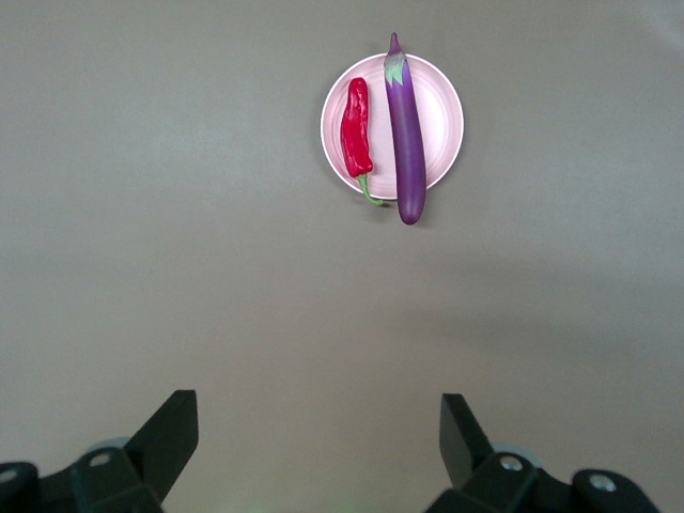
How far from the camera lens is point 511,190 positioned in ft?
1.987

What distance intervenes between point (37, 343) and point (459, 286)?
68.1 centimetres

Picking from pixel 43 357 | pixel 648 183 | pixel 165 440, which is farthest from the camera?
pixel 43 357

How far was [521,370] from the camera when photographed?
0.639 metres

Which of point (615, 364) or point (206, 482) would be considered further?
point (206, 482)

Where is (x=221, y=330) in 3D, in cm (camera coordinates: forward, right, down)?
(65.2, -19.5, 11.0)

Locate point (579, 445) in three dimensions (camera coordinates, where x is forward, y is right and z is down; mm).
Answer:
(649, 371, 291)

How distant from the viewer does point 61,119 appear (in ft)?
2.033

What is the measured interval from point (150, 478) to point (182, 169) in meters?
0.576

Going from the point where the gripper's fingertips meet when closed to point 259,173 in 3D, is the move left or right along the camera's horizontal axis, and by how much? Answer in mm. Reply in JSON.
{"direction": "left", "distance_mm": 118}

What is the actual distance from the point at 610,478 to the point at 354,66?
1.882ft

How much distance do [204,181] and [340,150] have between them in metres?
0.211

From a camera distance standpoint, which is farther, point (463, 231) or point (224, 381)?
point (224, 381)

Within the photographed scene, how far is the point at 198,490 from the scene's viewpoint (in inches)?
27.15

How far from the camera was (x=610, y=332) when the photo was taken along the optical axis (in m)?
0.625

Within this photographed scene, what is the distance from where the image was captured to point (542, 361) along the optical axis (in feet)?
2.085

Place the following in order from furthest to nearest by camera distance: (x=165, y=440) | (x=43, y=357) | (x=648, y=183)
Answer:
1. (x=43, y=357)
2. (x=648, y=183)
3. (x=165, y=440)

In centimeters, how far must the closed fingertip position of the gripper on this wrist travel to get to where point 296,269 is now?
47.7

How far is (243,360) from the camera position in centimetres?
65.7

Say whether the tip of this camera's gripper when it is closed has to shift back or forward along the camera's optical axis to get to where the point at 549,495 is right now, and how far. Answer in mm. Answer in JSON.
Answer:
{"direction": "back", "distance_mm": 64}

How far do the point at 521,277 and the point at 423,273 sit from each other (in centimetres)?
14.6

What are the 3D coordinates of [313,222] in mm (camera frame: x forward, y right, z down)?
(625, -48, -58)

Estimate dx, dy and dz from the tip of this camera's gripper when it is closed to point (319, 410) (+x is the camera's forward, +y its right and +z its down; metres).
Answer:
(0.497, -0.032, 0.177)

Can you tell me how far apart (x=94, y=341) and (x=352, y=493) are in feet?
1.597

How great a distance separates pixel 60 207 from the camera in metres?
0.638

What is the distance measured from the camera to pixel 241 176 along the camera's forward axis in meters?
0.620
